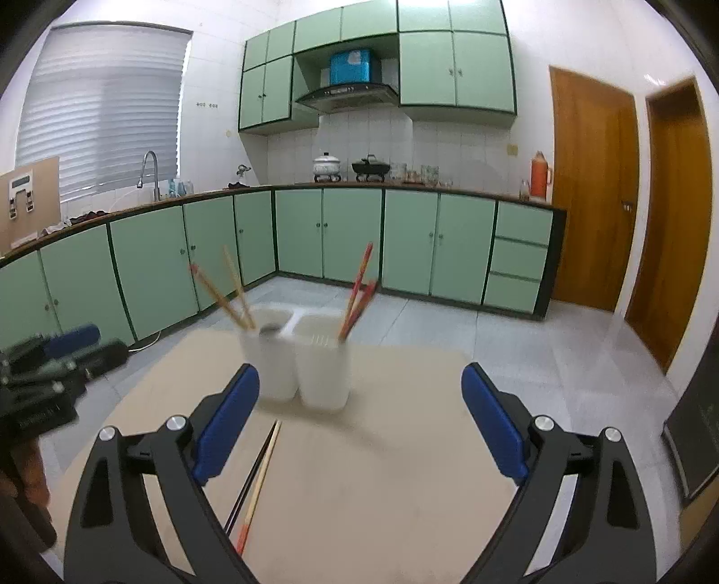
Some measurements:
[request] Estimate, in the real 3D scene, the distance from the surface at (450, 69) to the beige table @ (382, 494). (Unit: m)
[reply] 2.1
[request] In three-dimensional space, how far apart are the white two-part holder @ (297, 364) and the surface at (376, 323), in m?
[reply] 1.3
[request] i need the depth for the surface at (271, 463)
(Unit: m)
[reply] 0.3
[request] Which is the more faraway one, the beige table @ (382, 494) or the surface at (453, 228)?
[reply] surface at (453, 228)
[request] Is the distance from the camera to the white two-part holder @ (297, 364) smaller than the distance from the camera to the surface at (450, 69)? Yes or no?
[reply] Yes
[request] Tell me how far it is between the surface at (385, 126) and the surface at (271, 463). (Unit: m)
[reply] 2.4
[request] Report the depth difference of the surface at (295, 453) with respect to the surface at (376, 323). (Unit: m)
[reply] -1.3
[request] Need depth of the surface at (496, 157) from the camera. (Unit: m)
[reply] 1.8
